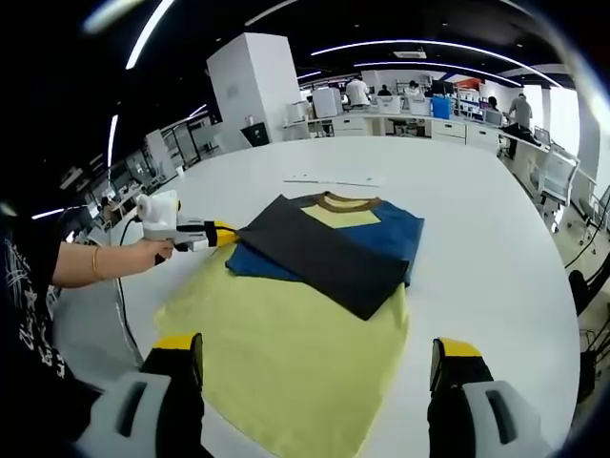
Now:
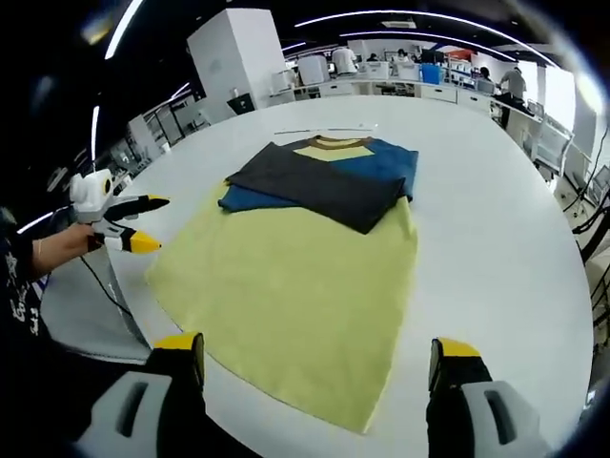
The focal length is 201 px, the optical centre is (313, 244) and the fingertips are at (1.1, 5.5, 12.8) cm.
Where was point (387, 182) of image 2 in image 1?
[390, 262]
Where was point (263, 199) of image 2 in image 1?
[268, 267]
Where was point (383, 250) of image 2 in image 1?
[375, 339]
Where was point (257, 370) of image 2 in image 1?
[255, 427]
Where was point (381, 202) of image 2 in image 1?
[381, 287]
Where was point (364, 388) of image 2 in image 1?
[341, 452]
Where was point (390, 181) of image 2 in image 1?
[393, 261]
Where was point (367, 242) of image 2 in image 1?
[362, 329]
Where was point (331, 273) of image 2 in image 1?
[326, 356]
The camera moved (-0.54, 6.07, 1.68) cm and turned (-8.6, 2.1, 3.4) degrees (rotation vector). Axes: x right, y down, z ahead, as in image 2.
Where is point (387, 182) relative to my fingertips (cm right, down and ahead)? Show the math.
Same point in image 1: (390, 262)
Lens distortion: too large to triangulate
Depth ≈ 24.3 cm
Right of the camera ≈ 9.6 cm
Down from the camera ≈ -8.2 cm
From the fingertips = (right, down, depth) − fingertips = (9.6, -8.2, 24.3) − (1.1, 5.5, 12.8) = (8.5, -13.7, 11.5) cm
Would the fingertips close on that exact spot? no
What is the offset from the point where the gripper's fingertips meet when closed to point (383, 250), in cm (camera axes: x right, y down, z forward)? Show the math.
Same point in image 1: (375, 339)
Lens distortion: too large to triangulate
Depth ≈ 18.7 cm
Right of the camera ≈ 6.7 cm
Down from the camera ≈ 0.5 cm
From the fingertips = (right, down, depth) − fingertips = (6.7, 0.5, 18.7) − (1.1, 5.5, 12.8) = (5.6, -5.0, 5.9) cm
Would the fingertips close on that exact spot? no
